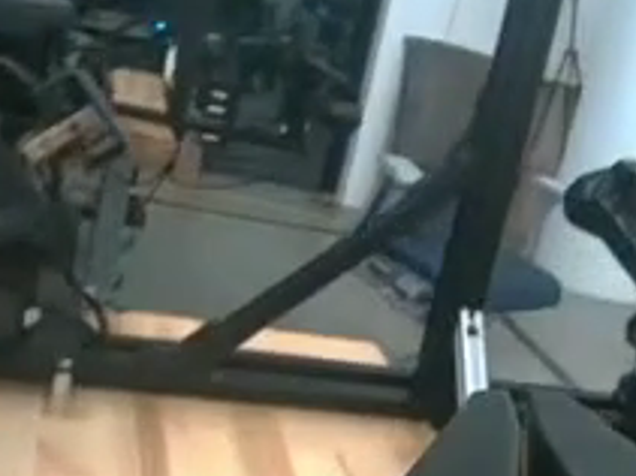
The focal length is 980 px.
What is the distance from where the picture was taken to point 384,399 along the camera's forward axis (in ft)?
2.753

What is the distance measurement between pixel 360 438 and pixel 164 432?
15.7 cm

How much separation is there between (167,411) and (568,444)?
702 millimetres

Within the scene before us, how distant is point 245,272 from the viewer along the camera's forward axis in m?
3.431

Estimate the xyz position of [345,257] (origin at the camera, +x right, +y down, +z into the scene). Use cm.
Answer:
(2.4, 1.6, 79.5)

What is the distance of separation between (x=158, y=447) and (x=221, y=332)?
0.414ft

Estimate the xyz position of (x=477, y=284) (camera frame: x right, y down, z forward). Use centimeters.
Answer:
(13.7, 4.0, 81.8)

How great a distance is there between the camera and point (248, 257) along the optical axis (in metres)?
3.595

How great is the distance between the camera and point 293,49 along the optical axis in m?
2.165

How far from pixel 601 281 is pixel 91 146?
347.4 cm

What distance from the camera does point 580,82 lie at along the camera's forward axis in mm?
4352

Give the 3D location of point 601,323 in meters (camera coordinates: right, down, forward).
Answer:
(1.112, 0.336, 3.714)

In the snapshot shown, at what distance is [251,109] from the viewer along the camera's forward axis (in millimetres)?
2347

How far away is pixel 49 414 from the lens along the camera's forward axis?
28.55 inches

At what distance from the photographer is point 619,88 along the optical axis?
4.273 metres

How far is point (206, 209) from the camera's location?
162.43 inches

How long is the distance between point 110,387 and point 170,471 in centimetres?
13.5
